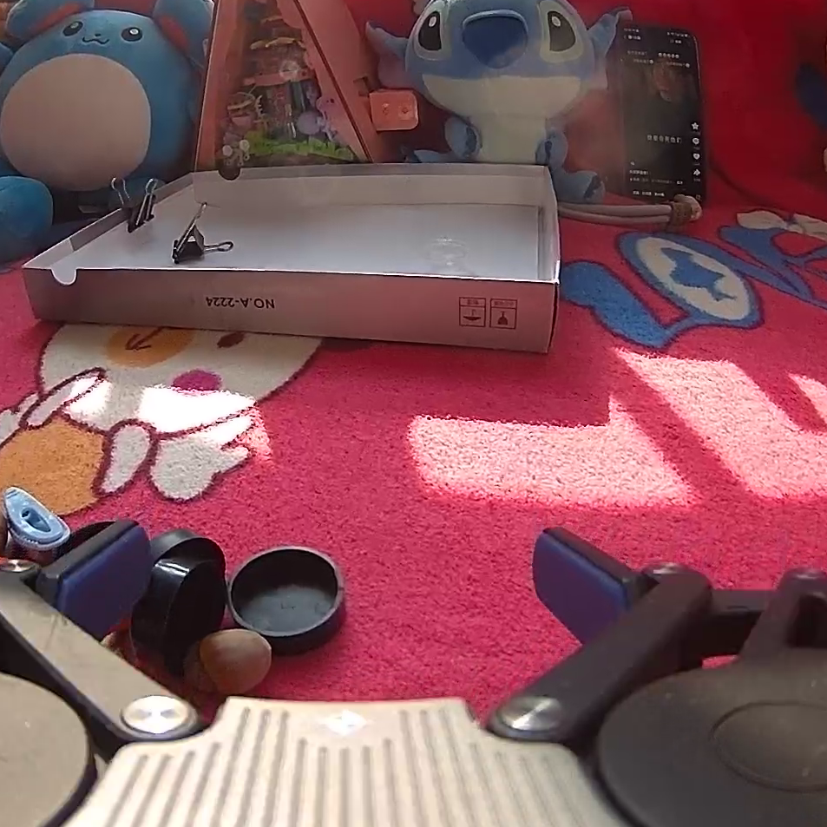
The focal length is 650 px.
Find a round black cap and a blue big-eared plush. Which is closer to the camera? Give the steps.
Round black cap: pixel (285, 593), depth ~ 17.9 cm
Blue big-eared plush: pixel (96, 96), depth ~ 48.7 cm
Comparison: 17.9 < 48.7
Closer to the camera: round black cap
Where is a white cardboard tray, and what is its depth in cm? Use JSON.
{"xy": [381, 252], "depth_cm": 40.5}
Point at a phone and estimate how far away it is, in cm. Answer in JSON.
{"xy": [660, 81], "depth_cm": 46.4}
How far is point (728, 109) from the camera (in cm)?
45.5
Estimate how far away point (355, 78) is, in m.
0.500
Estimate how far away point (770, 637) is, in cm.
6.3
